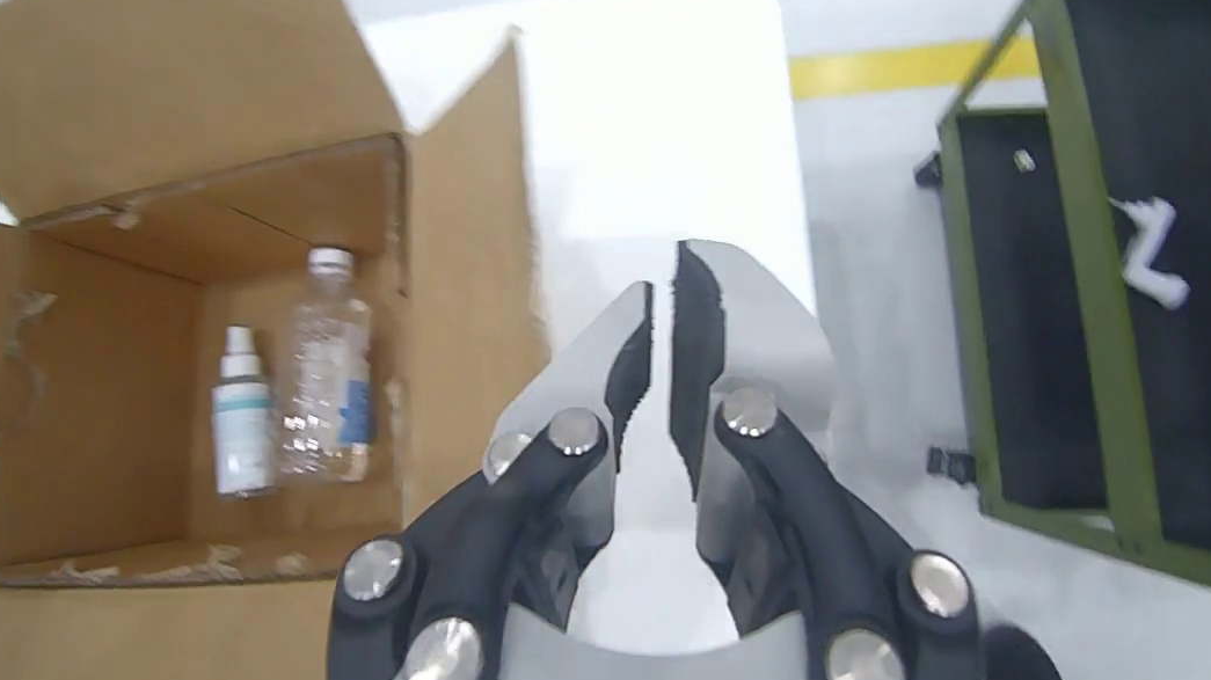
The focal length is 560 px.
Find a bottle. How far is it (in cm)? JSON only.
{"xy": [325, 416], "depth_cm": 40.4}
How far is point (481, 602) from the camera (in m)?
0.062
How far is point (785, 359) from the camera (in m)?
0.097
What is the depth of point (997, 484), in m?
0.786
